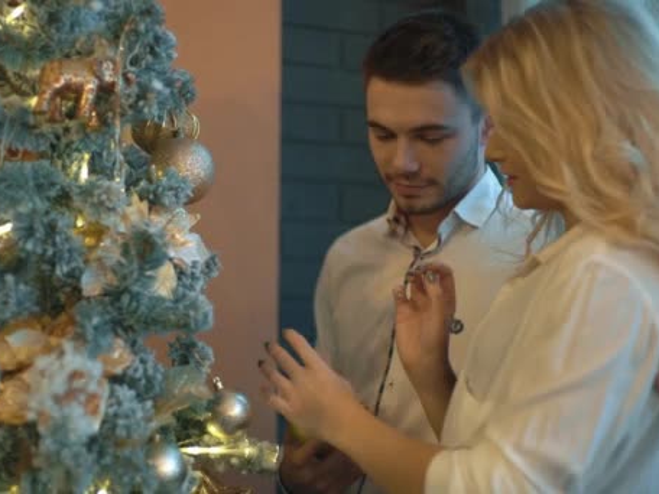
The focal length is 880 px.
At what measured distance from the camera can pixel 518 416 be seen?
0.86 m

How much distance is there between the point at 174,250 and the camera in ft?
3.08

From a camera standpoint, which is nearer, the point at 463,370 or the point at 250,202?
the point at 463,370

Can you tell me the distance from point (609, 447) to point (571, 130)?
1.06 ft

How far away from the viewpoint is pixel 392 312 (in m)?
1.51

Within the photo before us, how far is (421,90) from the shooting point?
141 cm

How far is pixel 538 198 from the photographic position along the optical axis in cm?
101

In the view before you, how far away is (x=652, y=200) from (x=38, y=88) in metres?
0.64

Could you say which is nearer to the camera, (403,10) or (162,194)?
(162,194)

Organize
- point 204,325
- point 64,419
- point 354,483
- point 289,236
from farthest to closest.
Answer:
point 289,236, point 354,483, point 204,325, point 64,419

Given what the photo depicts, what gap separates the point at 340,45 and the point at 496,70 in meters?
1.28

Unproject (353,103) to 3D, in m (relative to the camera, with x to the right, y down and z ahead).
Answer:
(0.06, -0.37, 2.26)

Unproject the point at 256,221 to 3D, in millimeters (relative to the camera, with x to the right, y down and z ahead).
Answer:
(-134, -47, 1618)

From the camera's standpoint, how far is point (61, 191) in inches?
35.0

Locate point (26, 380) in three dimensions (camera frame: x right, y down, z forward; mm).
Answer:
(-280, 124, 809)

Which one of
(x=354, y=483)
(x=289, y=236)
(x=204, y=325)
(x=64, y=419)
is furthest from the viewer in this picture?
(x=289, y=236)

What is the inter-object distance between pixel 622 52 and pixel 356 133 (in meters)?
1.34

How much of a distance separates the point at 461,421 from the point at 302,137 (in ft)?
4.19

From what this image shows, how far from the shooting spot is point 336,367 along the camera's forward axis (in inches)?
62.3

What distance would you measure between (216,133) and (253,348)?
0.40m

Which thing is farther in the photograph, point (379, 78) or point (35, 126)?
point (379, 78)

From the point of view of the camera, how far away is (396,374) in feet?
4.66

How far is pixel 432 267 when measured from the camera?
4.00ft
